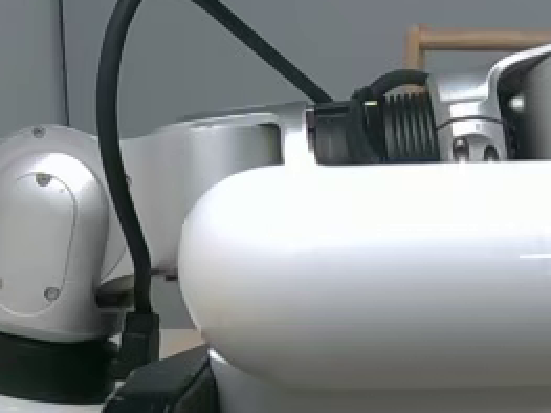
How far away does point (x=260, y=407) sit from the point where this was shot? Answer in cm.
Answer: 8.7 centimeters
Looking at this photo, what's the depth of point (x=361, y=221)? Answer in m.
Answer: 0.076 meters
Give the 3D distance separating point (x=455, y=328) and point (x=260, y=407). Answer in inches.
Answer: 1.0 inches
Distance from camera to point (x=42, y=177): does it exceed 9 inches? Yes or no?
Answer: Yes
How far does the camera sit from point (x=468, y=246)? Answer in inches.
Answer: 2.9 inches
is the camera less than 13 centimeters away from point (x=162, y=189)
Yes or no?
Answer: No
